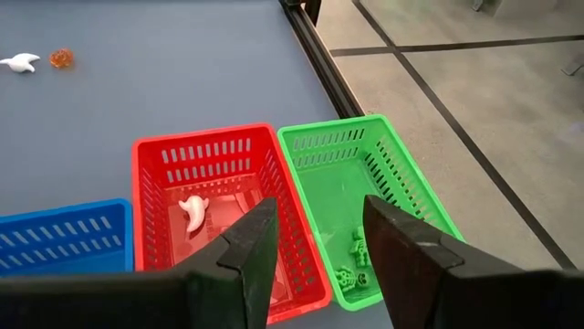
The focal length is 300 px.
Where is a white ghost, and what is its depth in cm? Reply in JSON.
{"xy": [194, 213], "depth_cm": 25.0}
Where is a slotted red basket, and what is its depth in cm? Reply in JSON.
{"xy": [156, 160], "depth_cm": 24.3}
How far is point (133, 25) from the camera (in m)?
0.408
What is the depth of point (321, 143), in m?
0.288
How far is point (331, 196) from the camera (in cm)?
29.2
